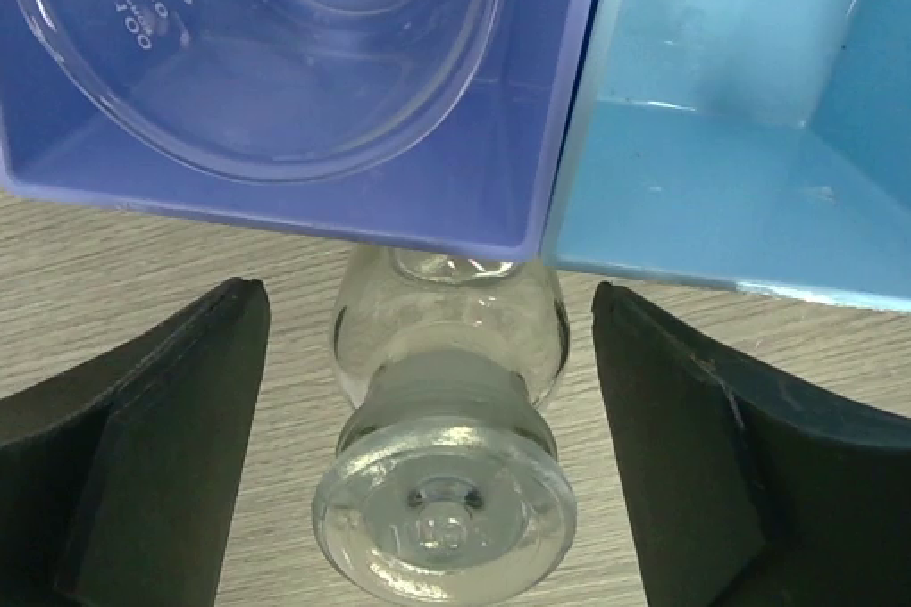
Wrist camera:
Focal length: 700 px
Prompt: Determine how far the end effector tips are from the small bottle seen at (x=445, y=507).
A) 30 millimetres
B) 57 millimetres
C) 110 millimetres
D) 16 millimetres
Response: B

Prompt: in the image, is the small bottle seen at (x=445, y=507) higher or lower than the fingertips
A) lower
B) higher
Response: A

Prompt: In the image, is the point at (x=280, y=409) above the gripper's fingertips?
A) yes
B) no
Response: B

